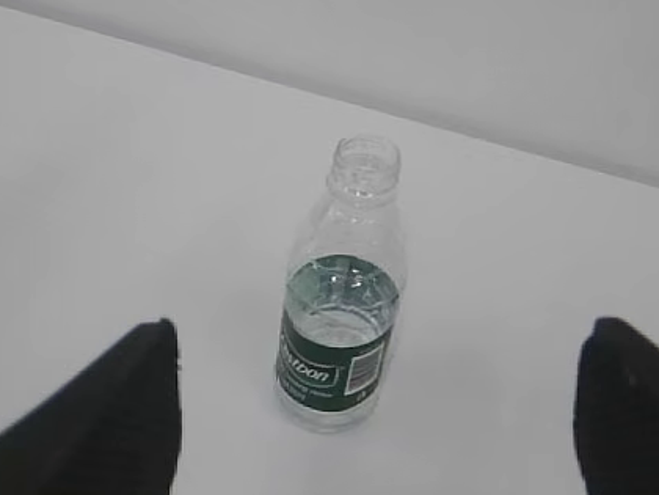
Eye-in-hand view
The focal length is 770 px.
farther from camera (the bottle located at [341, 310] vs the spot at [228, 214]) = The spot at [228, 214].
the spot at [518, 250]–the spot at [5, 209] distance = 35.3 cm.
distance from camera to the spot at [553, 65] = 59.8 cm.
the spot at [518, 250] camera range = 55.0 cm.
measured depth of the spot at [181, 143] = 60.2 cm.
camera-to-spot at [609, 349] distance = 10.6 cm.
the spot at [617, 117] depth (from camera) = 60.9 cm.
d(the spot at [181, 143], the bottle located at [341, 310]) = 28.8 cm.
